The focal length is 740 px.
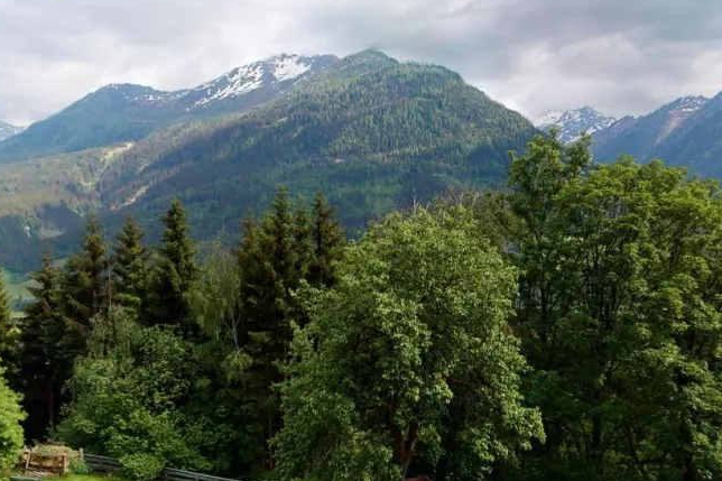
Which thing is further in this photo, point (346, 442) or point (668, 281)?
point (668, 281)

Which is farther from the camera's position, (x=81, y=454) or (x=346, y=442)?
(x=81, y=454)

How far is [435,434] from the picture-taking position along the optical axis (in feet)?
46.7

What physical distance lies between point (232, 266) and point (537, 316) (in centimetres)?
1286

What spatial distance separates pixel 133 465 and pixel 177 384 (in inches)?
156

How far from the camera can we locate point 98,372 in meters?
29.4

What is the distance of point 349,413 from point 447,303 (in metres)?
2.88

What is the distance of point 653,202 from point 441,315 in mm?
8044

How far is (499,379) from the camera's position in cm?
1505

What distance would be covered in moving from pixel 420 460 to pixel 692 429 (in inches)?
290

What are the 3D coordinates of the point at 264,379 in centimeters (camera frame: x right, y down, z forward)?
(-398, 555, 2846)

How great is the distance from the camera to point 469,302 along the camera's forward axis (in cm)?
1469

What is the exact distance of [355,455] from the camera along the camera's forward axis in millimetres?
13946

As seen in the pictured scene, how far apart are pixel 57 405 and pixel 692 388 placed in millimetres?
28814

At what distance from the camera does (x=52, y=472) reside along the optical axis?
27.4 metres

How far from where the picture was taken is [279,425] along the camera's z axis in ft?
92.8

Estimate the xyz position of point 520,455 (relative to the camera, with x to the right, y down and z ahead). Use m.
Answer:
(4.32, 6.08, 20.74)

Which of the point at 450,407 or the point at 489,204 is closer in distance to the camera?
the point at 450,407

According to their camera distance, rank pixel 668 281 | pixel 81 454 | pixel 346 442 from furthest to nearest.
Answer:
1. pixel 81 454
2. pixel 668 281
3. pixel 346 442

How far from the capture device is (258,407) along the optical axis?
1113 inches

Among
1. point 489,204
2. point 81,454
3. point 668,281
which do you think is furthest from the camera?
point 81,454

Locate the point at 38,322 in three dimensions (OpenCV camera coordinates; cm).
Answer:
(-1561, 398, 3376)

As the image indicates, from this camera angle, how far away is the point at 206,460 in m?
28.1
